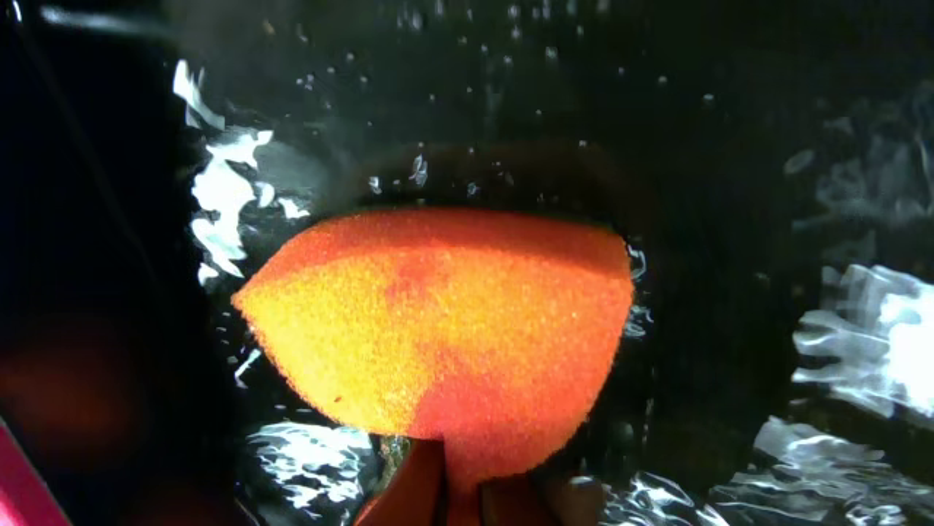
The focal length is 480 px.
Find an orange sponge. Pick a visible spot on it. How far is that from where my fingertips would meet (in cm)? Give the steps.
Where the fingertips would meet: pixel (461, 435), depth: about 9.5 cm
Orange sponge: pixel (435, 314), depth: about 7.2 cm
Ahead = object depth - fingertip depth = 7.2 - 9.5 = -2.3 cm
Right of the fingertips: about -0.4 cm
Down from the fingertips: about -2.7 cm
Straight-line distance = sqrt(ahead^2 + right^2 + down^2) = sqrt((-2.3)^2 + (-0.4)^2 + (-2.7)^2) = 3.6 cm
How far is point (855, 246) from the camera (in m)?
0.071
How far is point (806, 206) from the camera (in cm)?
7.2
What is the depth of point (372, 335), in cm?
7.5
